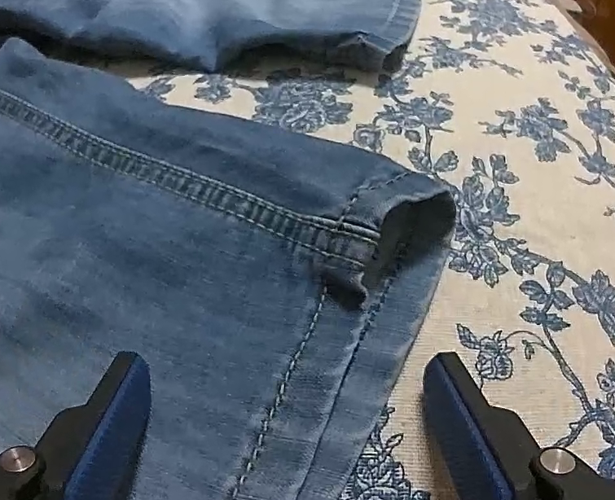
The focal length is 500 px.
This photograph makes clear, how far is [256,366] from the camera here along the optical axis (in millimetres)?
128

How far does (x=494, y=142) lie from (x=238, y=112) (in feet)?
0.372

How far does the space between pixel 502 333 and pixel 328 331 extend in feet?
0.165

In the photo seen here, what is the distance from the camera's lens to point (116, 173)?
0.170 meters

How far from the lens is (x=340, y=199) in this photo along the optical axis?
0.151 m

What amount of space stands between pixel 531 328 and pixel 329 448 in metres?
0.069

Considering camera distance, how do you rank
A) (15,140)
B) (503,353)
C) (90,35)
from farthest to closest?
(90,35)
(15,140)
(503,353)

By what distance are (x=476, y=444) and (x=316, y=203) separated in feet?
0.294

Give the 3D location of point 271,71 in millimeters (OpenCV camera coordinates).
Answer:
(-18, -90, 242)

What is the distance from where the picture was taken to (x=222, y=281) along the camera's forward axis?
0.477 feet

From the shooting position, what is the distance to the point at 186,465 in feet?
0.355

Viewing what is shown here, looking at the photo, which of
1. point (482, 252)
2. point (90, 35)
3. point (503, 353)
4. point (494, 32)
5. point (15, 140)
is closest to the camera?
point (503, 353)

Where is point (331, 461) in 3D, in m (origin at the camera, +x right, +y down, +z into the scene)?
(0.006, 0.050, 0.111)

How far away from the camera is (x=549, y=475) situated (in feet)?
0.227

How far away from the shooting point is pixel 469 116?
214mm

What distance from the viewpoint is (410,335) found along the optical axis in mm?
135

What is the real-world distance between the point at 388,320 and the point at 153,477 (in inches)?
2.93

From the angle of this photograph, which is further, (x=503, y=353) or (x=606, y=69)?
(x=606, y=69)

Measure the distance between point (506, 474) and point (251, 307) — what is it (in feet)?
0.281

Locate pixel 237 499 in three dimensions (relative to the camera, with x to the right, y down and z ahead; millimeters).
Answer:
(-15, 56, 102)

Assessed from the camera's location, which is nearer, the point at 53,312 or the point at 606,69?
the point at 53,312

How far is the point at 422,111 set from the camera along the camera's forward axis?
0.707ft

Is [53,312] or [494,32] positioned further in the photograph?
[494,32]
